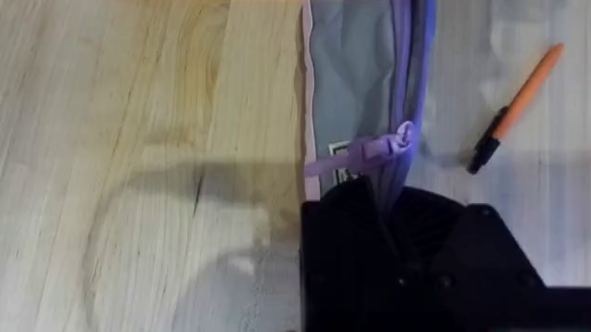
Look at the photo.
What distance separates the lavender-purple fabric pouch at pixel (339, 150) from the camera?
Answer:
Around 20.1 centimetres
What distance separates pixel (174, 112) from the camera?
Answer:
Around 26.2 centimetres
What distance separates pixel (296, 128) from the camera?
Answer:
Around 26.9 centimetres
